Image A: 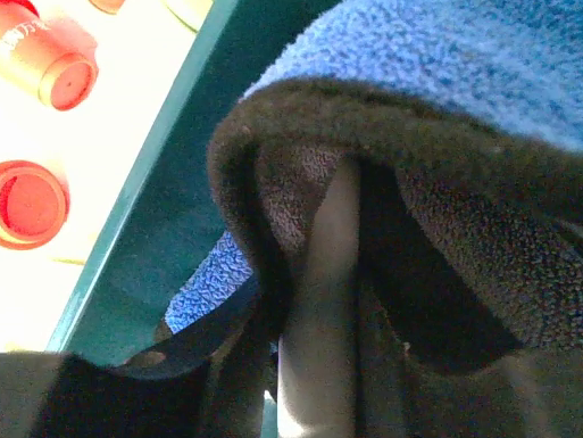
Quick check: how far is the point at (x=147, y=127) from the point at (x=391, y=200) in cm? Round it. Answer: ~11cm
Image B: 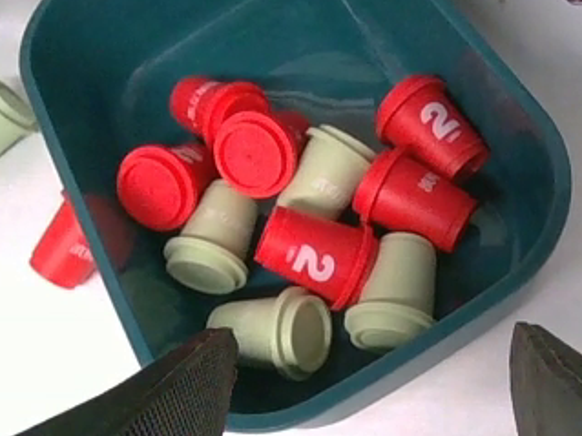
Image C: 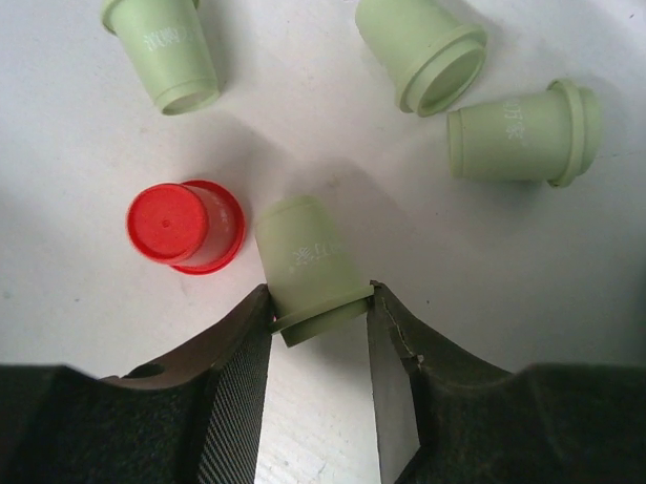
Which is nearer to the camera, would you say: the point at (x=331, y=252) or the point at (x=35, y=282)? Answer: The point at (x=331, y=252)
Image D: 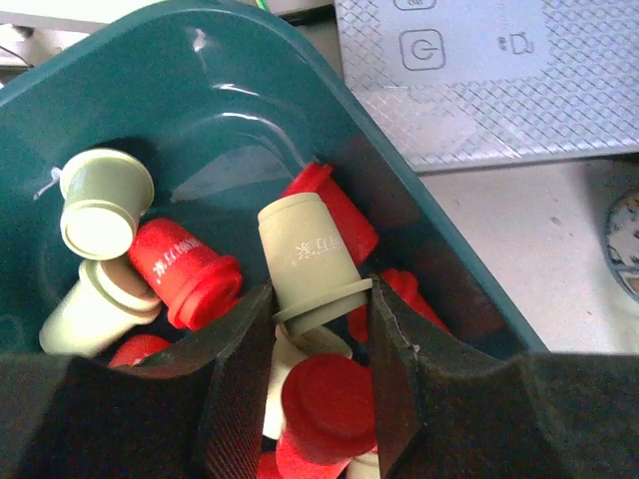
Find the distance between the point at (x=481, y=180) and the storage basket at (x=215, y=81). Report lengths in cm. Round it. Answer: ~14cm
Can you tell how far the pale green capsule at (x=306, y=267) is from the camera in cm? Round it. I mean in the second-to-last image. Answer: ~13cm
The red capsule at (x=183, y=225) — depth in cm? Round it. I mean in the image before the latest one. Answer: ~12cm
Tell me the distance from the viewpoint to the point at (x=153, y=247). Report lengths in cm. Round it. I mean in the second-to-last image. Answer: ~12cm
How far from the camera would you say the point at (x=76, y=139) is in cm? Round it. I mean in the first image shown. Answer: ~19cm
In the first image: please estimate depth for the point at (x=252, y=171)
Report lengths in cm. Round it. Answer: ~9cm
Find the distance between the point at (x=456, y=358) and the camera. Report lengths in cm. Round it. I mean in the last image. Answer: ~7cm
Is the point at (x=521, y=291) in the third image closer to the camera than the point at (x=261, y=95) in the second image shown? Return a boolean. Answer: True
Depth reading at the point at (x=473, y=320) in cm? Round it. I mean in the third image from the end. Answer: ~22cm
